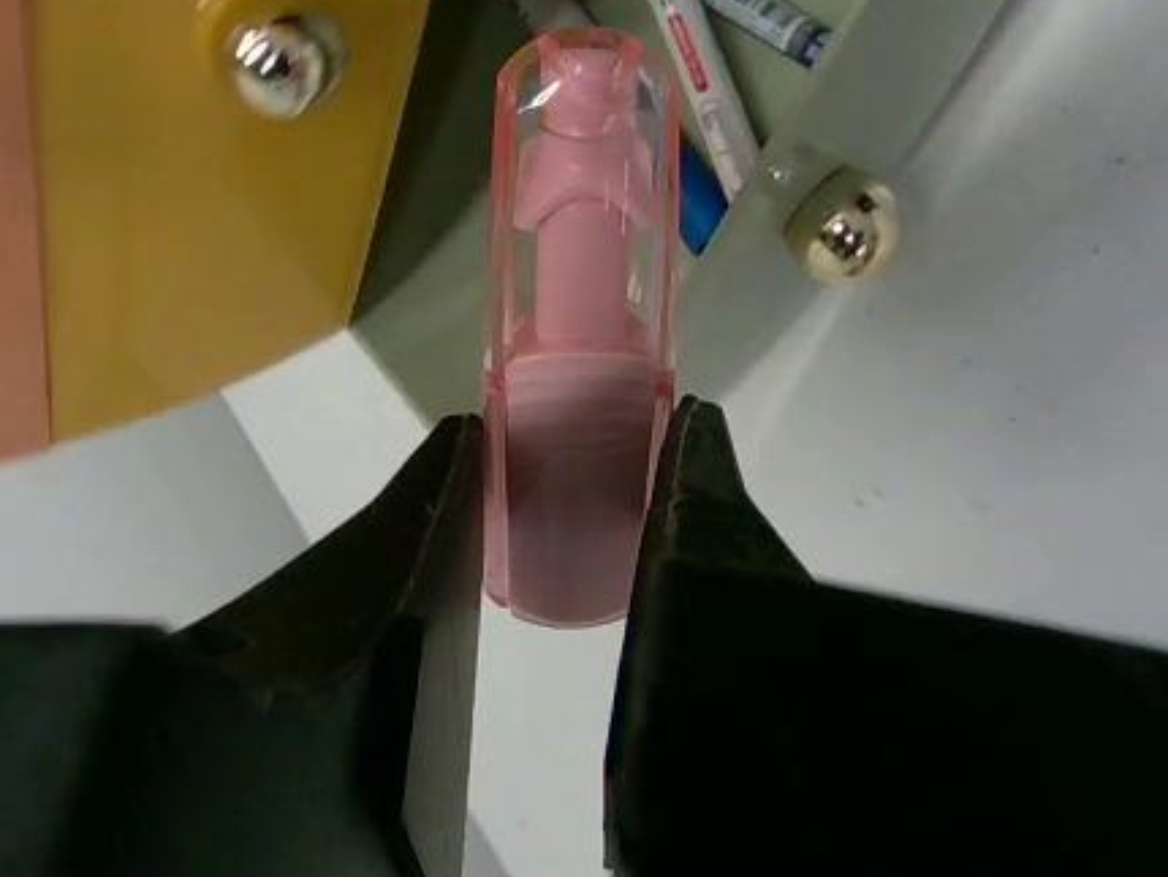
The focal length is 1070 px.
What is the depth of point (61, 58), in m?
0.162
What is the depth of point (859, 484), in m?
0.301
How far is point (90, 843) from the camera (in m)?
0.036
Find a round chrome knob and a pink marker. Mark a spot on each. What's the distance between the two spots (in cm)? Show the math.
Round chrome knob: at (840, 229), depth: about 20.3 cm
Pink marker: at (588, 147), depth: about 12.2 cm
Gap across the image: about 5.0 cm
Depth gap = 20.3 - 12.2 = 8.1 cm
Distance = sqrt(gap across the image^2 + depth gap^2) = sqrt(5.0^2 + 8.1^2) = 9.5 cm
